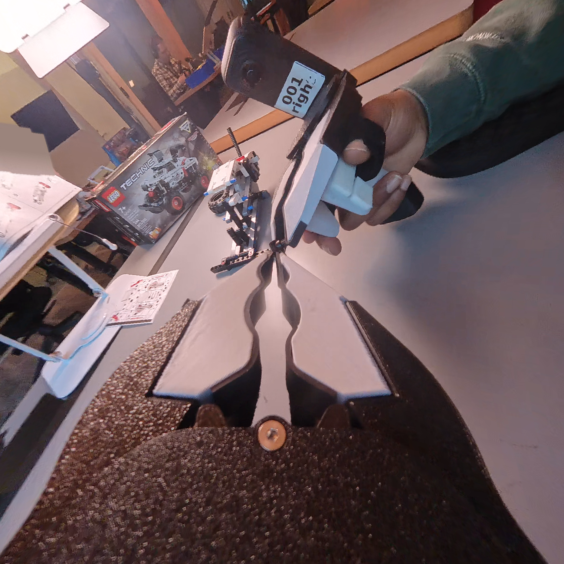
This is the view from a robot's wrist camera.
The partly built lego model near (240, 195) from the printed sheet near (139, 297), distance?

~10.3 in

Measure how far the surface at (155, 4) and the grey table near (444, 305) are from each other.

~185.9 in

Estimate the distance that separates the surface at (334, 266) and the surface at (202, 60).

~146.8 in

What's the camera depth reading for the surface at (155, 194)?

~21.0 in

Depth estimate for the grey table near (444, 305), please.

~7.6 in

